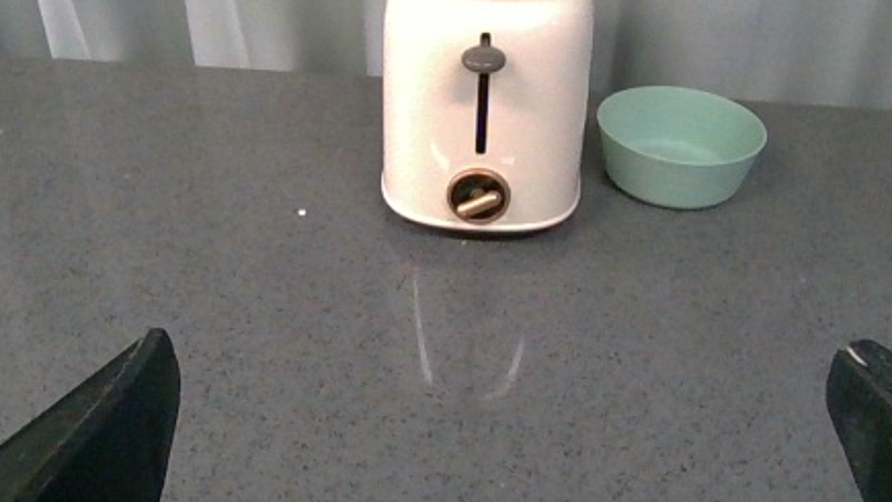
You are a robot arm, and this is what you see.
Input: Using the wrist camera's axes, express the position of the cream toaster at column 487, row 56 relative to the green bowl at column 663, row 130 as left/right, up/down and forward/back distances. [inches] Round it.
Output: Left: 6 inches; up: 1 inch; back: 8 inches.
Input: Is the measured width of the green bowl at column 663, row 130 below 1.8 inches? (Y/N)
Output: N.
